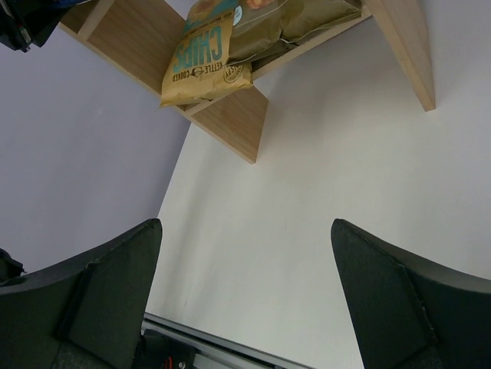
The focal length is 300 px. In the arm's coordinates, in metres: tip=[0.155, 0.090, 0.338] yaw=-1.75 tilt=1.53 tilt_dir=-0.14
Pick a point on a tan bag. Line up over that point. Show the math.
Tan bag: pixel (198, 76)
Spot straight below the gripper: (445, 329)
Error right in the image ≈ -0.164 m
Error up in the image ≈ 0.370 m
Image right, in the arm's axes = (cos(yaw), sin(yaw)) = (cos(-1.75), sin(-1.75)) = (-0.178, -0.984)
Image up, in the arm's axes = (-sin(yaw), cos(yaw)) = (0.984, -0.178)
Move = error right × image right + error up × image up = -0.164 × (-0.178, -0.984) + 0.370 × (0.984, -0.178) = (0.393, 0.096) m
Goal = tip + move = (0.155, 0.090) + (0.393, 0.096) = (0.548, 0.186) m
Distance to move = √(0.393² + 0.096²) = 0.405 m
Lined up to begin with (within 0.02 m)? 0.405 ≥ 0.02, so no
